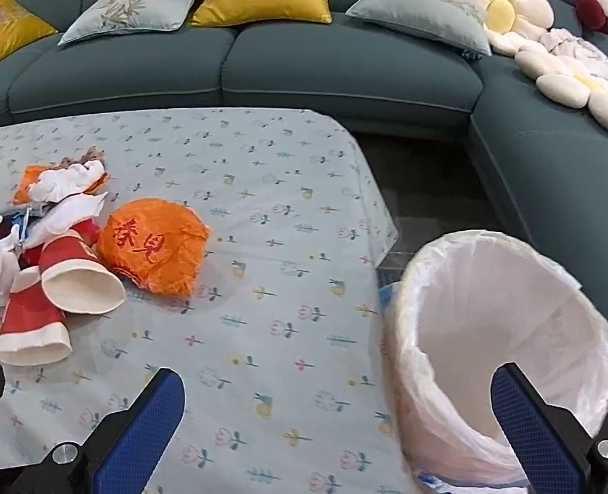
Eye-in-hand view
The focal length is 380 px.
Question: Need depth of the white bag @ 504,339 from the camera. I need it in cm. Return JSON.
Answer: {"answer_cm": 45.8}

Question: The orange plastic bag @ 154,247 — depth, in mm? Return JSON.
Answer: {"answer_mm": 357}

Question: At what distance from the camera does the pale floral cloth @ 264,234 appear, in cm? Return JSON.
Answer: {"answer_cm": 40.7}

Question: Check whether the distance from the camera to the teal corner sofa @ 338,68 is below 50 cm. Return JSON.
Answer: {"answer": false}

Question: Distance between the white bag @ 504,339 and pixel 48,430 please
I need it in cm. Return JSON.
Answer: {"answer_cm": 54.1}

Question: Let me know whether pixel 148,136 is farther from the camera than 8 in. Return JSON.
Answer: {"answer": true}

